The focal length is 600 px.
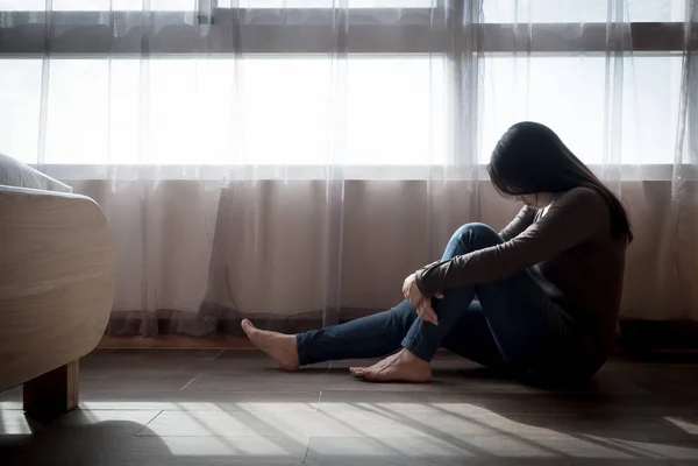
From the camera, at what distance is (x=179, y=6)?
7.26ft

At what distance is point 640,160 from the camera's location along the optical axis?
6.98 ft

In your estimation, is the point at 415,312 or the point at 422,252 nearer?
the point at 415,312

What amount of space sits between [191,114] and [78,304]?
113 cm

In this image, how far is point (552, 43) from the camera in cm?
214

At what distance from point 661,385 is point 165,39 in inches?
76.8

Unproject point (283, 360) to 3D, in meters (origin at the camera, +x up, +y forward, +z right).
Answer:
(-0.35, 1.67, -0.18)

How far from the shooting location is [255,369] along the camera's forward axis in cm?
174

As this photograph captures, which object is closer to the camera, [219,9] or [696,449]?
[696,449]

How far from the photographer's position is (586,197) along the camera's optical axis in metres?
1.36

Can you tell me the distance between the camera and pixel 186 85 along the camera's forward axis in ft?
7.23

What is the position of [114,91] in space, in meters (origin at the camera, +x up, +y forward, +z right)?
(0.52, 2.20, -0.85)

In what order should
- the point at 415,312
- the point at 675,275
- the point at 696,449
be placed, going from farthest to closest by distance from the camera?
the point at 675,275
the point at 415,312
the point at 696,449

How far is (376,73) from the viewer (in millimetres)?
2195

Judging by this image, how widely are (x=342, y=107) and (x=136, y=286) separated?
98cm

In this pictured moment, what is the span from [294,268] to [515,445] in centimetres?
126

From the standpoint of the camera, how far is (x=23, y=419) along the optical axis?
1.21 m

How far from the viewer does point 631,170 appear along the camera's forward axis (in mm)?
2137

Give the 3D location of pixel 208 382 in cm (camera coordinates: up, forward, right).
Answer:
(-39, 157, -37)

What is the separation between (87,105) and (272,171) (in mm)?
729

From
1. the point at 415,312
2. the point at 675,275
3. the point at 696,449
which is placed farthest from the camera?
the point at 675,275

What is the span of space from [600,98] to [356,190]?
3.03 ft

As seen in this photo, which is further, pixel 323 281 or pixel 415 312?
pixel 323 281
